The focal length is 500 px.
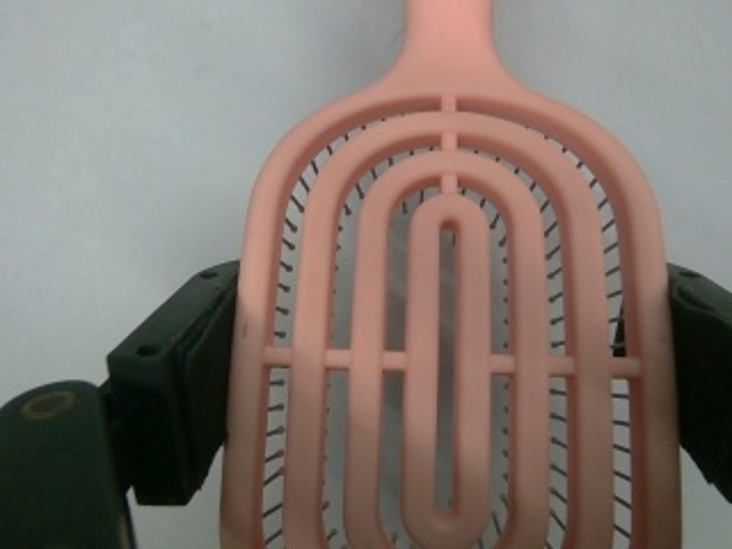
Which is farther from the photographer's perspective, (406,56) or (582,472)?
(406,56)

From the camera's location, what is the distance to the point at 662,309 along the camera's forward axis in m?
0.070

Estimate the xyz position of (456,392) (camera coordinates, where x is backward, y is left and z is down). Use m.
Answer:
(-0.073, -0.013, 0.017)

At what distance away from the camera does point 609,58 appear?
0.511ft

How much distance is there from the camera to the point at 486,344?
2.86 inches

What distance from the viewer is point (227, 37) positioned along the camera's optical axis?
16.3cm

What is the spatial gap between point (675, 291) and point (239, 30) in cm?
15.1

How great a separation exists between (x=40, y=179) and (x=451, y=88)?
0.440ft

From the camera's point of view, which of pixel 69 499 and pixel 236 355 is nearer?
pixel 69 499

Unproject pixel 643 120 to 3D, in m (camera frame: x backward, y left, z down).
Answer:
(-0.151, -0.088, -0.049)

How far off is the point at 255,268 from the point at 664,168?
134 millimetres

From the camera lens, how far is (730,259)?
0.142 metres

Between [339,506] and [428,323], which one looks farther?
[339,506]

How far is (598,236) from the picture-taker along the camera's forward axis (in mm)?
72

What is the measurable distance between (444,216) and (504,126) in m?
0.020

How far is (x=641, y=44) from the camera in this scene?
15.6cm

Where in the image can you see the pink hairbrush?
(447, 298)

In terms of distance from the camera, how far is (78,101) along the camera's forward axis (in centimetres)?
16.2
